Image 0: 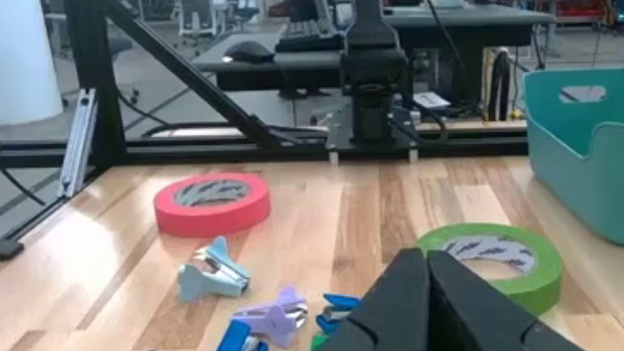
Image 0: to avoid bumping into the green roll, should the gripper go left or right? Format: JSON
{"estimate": "left"}
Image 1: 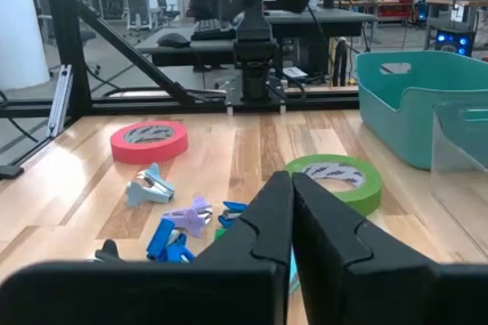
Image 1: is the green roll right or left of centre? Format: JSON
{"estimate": "right"}
